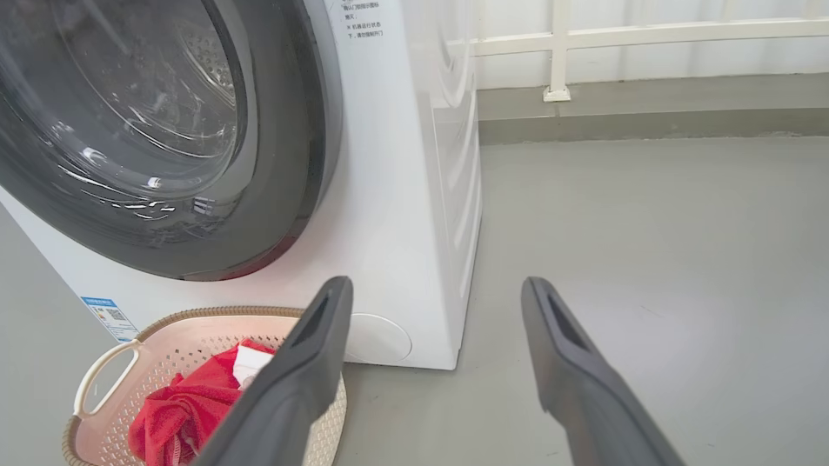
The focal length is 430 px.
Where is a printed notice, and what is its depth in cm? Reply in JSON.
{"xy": [359, 0], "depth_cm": 33.3}
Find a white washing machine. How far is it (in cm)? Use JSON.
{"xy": [190, 65], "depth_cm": 42.6}
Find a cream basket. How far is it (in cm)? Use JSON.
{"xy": [190, 335], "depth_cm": 62.1}
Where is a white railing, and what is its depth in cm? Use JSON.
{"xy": [564, 39], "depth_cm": 116.1}
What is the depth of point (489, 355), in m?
0.67
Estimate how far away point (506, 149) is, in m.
1.23
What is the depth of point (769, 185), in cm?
92.2
